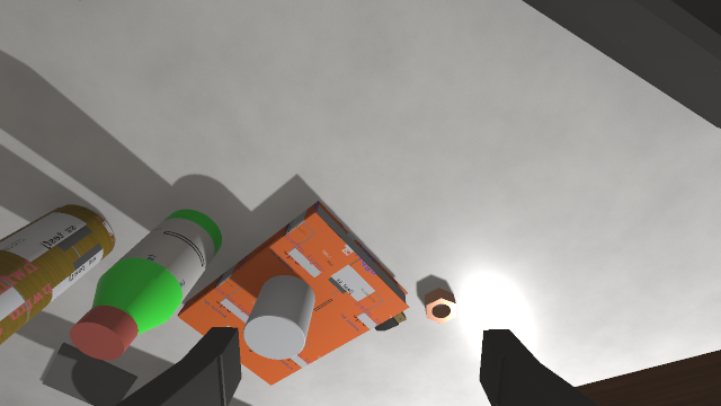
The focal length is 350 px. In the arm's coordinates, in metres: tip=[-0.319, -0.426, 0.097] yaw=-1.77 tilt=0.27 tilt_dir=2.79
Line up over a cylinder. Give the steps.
Cylinder: pixel (279, 318)
Spot straight below the gripper: (369, 199)
Error right in the picture ≈ -0.061 m
Error up in the picture ≈ -0.065 m
Picture right, in the arm's axes = (cos(yaw), sin(yaw)) = (cos(-1.77), sin(-1.77)) = (-0.198, -0.980)
Picture up, in the arm's axes = (-sin(yaw), cos(yaw)) = (0.980, -0.198)
Move = error right × picture right + error up × picture up = -0.061 × (-0.198, -0.980) + (-0.065) × (0.980, -0.198) = (-0.052, 0.073) m
New position = tip + move = (-0.319, -0.426) + (-0.052, 0.073) = (-0.371, -0.353) m
Distance to move = √((-0.052)² + 0.073²) = 0.090 m
Lined up to begin with (within 0.02 m)? 0.090 ≥ 0.02, so no
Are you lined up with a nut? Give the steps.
Nut: pixel (443, 310)
Spot straight below the gripper: (369, 199)
Error right in the picture ≈ 0.068 m
Error up in the picture ≈ -0.107 m
Picture right, in the arm's axes = (cos(yaw), sin(yaw)) = (cos(-1.77), sin(-1.77)) = (-0.198, -0.980)
Picture up, in the arm's axes = (-sin(yaw), cos(yaw)) = (0.980, -0.198)
Move = error right × picture right + error up × picture up = 0.068 × (-0.198, -0.980) + (-0.107) × (0.980, -0.198) = (-0.118, -0.045) m
New position = tip + move = (-0.319, -0.426) + (-0.118, -0.045) = (-0.437, -0.471) m
Distance to move = √((-0.118)² + (-0.045)²) = 0.126 m
Lined up (within 0.02 m)? 0.126 ≥ 0.02, so no
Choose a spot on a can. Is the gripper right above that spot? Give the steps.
Can: pixel (47, 261)
Spot straight below the gripper: (369, 199)
Error right in the picture ≈ -0.220 m
Error up in the picture ≈ -0.024 m
Picture right, in the arm's axes = (cos(yaw), sin(yaw)) = (cos(-1.77), sin(-1.77)) = (-0.198, -0.980)
Picture up, in the arm's axes = (-sin(yaw), cos(yaw)) = (0.980, -0.198)
Move = error right × picture right + error up × picture up = -0.220 × (-0.198, -0.980) + (-0.024) × (0.980, -0.198) = (0.020, 0.220) m
New position = tip + move = (-0.319, -0.426) + (0.020, 0.220) = (-0.299, -0.206) m
Distance to move = √(0.020² + 0.220²) = 0.221 m
Lined up (within 0.02 m)? 0.221 ≥ 0.02, so no
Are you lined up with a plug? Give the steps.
Plug: pixel (391, 323)
Spot straight below the gripper: (369, 199)
Error right in the picture ≈ 0.023 m
Error up in the picture ≈ -0.122 m
Picture right, in the arm's axes = (cos(yaw), sin(yaw)) = (cos(-1.77), sin(-1.77)) = (-0.198, -0.980)
Picture up, in the arm's axes = (-sin(yaw), cos(yaw)) = (0.980, -0.198)
Move = error right × picture right + error up × picture up = 0.023 × (-0.198, -0.980) + (-0.122) × (0.980, -0.198) = (-0.124, 0.002) m
New position = tip + move = (-0.319, -0.426) + (-0.124, 0.002) = (-0.443, -0.424) m
Distance to move = √((-0.124)² + 0.002²) = 0.124 m
Lined up (within 0.02 m)? 0.124 ≥ 0.02, so no
